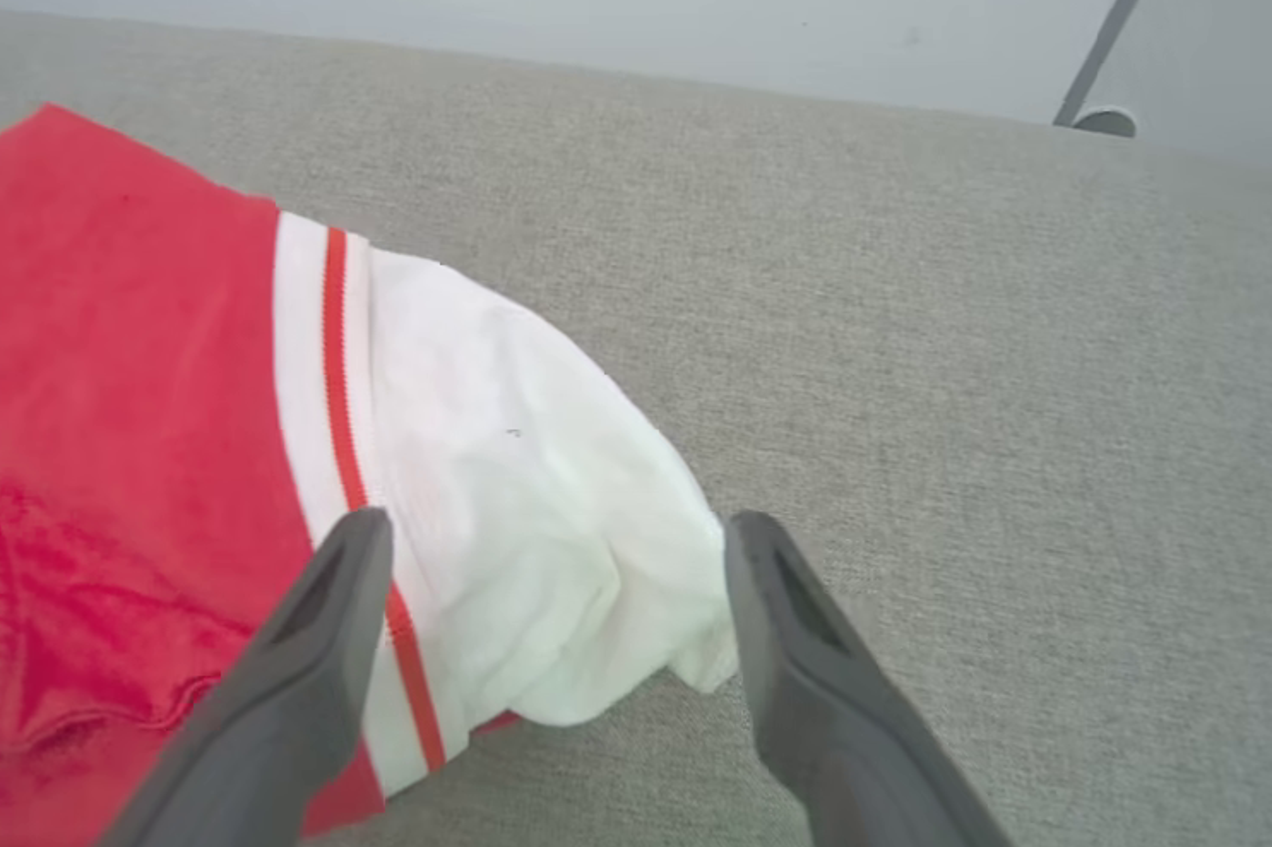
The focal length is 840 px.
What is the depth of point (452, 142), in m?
0.308
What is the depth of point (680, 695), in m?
0.183
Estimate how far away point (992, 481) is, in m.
0.221
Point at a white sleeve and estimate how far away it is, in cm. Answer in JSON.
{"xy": [514, 526], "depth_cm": 14.0}
